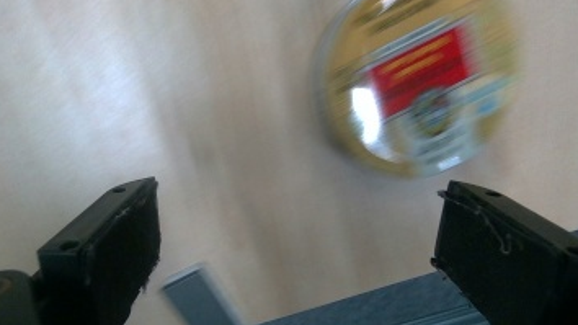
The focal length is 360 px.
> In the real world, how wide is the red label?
Approximately 0.015 m
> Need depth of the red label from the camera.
Approximately 0.121 m
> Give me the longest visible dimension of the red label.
Approximately 0.033 m
